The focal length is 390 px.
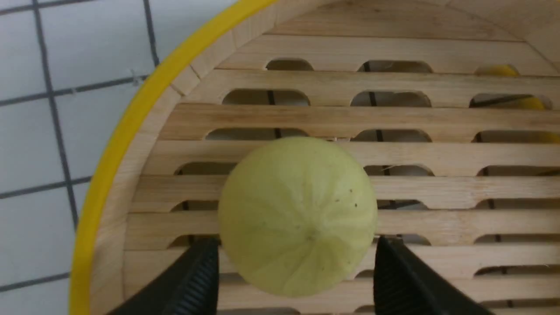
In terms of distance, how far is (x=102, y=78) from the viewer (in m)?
0.189

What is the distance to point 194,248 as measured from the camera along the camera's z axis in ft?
0.339

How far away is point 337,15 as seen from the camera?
0.167 meters

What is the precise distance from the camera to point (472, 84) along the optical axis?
17.4 cm

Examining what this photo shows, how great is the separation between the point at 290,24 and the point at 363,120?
0.052 m

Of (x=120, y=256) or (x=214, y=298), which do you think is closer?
(x=214, y=298)

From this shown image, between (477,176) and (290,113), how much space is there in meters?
0.087

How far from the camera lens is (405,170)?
176mm

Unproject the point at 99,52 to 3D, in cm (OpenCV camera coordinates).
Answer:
(-8.7, -5.3, 18.9)

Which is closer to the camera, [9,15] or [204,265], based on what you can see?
[204,265]

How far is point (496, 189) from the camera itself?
0.174 metres

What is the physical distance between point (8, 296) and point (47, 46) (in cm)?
11.8

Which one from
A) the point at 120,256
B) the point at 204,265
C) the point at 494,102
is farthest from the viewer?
the point at 494,102

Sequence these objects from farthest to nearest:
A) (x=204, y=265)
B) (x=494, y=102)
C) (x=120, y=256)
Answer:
(x=494, y=102) → (x=120, y=256) → (x=204, y=265)

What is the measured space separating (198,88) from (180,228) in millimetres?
59

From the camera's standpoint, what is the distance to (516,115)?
0.176 meters

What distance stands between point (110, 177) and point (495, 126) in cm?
15.7

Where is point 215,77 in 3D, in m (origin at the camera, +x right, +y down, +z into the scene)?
(-0.028, -0.036, 0.166)

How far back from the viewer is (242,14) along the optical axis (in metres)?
0.131

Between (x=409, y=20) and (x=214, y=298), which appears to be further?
(x=409, y=20)

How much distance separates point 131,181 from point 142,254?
0.030 meters

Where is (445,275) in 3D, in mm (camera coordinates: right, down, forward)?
(69, 48, 168)

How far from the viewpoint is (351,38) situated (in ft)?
0.559
